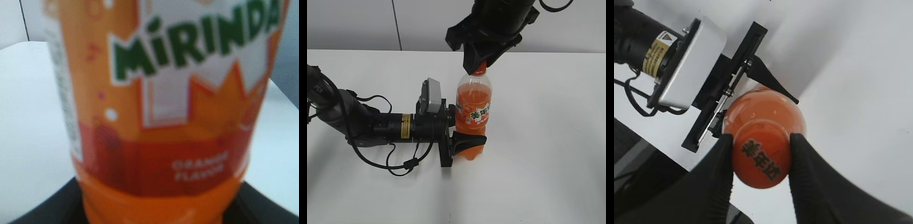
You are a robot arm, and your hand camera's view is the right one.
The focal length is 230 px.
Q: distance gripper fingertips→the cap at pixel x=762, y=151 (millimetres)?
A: 16
